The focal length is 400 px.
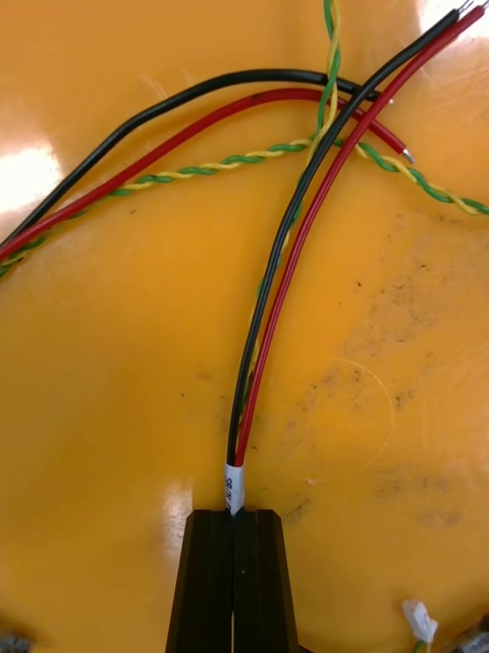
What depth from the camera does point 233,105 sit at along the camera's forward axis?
0.074 metres

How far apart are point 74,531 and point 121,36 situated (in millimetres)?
114

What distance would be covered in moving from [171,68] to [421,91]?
47 millimetres

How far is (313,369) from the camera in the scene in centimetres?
9.0

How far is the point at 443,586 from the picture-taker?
106 millimetres

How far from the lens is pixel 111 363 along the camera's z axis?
9.1 centimetres

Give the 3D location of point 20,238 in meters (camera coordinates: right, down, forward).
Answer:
(-0.043, -0.018, 0.081)

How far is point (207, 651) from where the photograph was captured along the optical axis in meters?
0.070

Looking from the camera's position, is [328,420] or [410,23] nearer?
[410,23]

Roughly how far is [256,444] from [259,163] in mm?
62

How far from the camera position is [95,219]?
0.083m

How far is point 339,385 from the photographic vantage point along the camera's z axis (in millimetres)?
91

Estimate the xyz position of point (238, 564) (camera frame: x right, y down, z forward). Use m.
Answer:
(0.001, 0.051, 0.085)

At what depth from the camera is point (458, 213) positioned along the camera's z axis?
80mm

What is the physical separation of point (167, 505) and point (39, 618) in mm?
55

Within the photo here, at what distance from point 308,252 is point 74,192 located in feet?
0.161

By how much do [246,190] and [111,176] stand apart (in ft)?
0.089

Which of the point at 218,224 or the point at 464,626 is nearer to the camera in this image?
the point at 218,224

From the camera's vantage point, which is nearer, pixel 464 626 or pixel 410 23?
pixel 410 23

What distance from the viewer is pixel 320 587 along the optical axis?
0.352ft

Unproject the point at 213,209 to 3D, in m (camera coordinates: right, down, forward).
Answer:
(-0.005, -0.024, 0.082)
